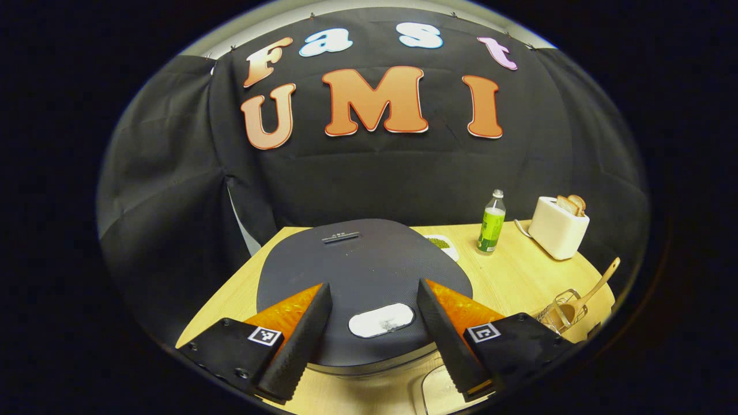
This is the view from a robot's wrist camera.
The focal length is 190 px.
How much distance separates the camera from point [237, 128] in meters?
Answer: roughly 0.664 metres
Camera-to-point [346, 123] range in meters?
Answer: roughly 0.578 metres
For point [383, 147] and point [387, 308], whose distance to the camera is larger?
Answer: point [383, 147]
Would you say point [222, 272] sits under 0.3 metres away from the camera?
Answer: nope
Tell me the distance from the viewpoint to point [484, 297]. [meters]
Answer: roughly 0.301 metres
